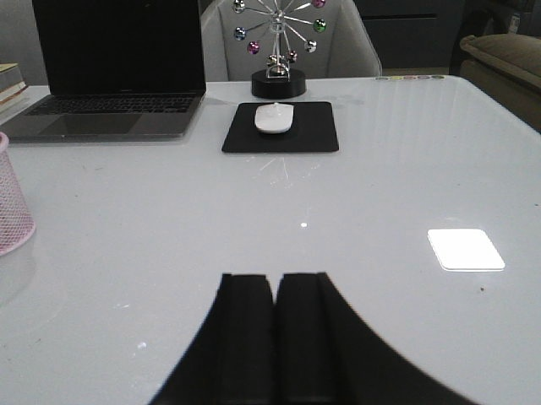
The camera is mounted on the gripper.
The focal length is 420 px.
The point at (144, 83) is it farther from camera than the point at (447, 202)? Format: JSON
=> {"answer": true}
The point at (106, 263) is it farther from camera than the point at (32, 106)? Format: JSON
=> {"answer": false}
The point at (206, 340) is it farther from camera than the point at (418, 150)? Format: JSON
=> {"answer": false}
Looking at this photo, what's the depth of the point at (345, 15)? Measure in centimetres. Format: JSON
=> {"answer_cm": 96.5}
